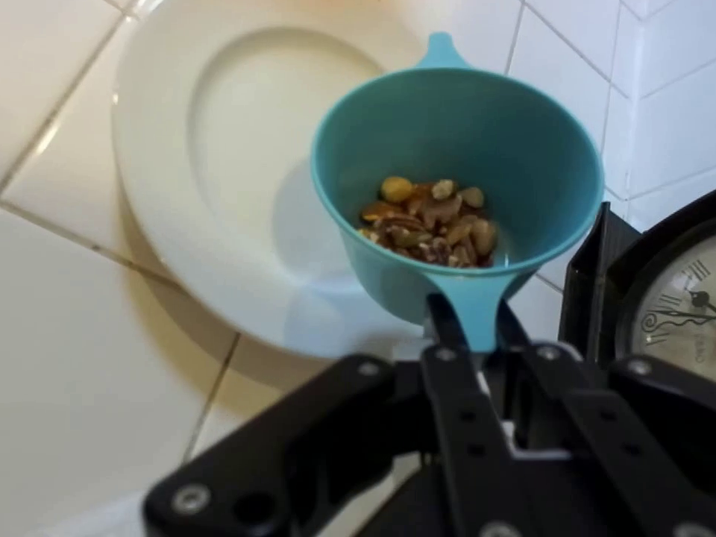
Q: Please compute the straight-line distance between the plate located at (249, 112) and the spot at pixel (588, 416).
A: roughly 23.6 centimeters
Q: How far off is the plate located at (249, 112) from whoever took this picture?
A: It's 28.3 centimeters away.
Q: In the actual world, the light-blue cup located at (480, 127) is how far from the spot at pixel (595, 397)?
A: About 13.7 centimeters.
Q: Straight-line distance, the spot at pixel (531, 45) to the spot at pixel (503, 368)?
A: 38.4 centimeters or so.
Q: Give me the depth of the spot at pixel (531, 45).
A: I'd estimate 44.5 centimeters.
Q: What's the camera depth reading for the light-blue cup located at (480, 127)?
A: Roughly 21.4 centimeters from the viewpoint.
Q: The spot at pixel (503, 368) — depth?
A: Around 14.1 centimeters.
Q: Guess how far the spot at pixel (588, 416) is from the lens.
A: The depth is 9.6 centimeters.
